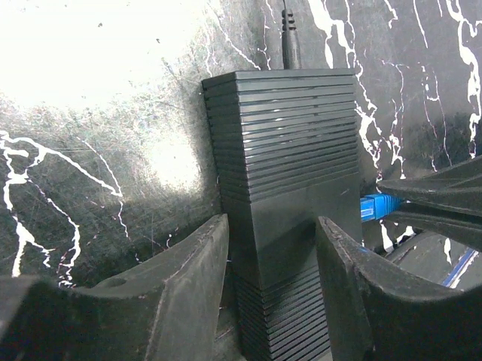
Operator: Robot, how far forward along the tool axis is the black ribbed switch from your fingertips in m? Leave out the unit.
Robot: 0.026
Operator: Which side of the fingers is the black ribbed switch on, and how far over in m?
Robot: 0.005 to the right
